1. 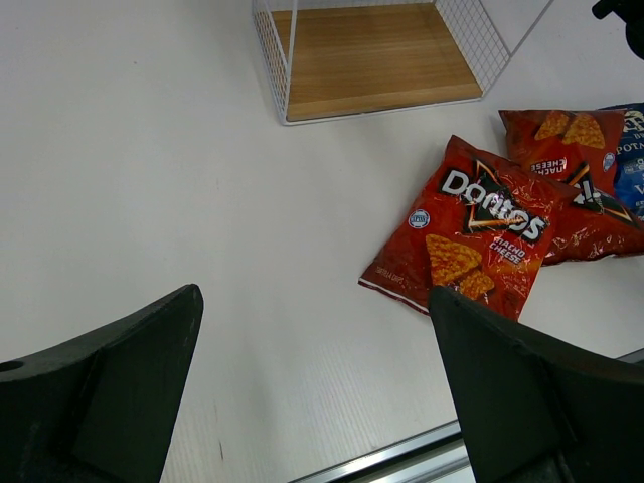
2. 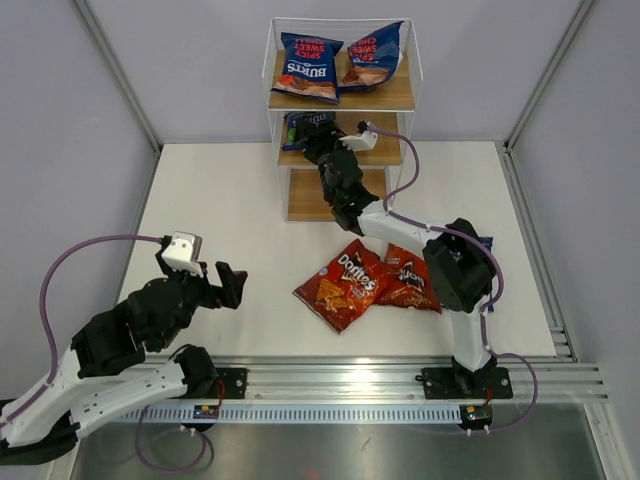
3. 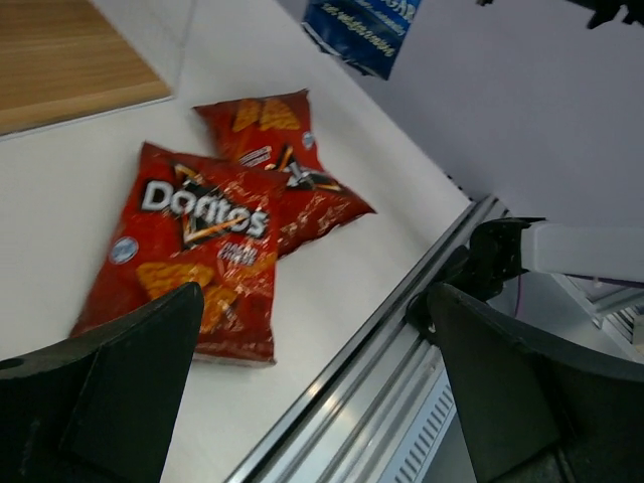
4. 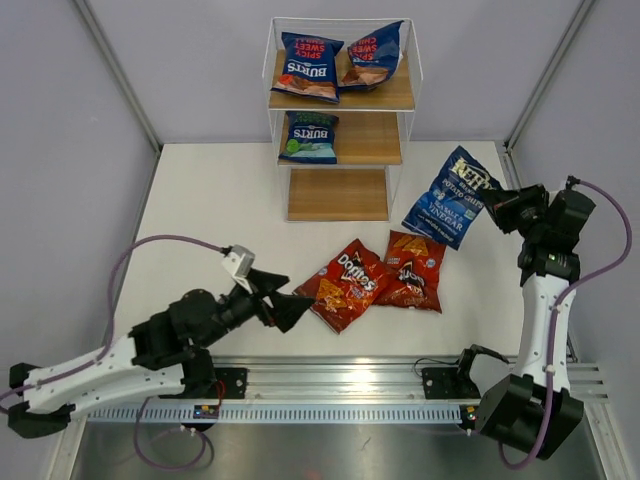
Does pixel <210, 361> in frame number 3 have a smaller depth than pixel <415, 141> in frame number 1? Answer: yep
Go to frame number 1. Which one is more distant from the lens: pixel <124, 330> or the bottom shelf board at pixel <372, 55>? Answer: bottom shelf board at pixel <372, 55>
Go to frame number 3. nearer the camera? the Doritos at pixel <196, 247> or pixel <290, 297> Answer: Doritos at pixel <196, 247>
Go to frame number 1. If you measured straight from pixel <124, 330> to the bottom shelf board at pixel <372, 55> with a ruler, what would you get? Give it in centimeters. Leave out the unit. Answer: 55.3
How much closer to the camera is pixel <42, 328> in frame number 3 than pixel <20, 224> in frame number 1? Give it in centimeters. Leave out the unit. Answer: 8.5
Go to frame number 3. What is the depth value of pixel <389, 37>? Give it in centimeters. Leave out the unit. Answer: 39.8
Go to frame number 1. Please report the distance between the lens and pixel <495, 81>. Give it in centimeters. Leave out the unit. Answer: 53.8
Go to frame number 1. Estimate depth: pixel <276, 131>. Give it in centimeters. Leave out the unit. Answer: 49.1
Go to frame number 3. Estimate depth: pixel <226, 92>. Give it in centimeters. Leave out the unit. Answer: 56.5
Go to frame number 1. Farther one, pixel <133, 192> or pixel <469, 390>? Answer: pixel <133, 192>
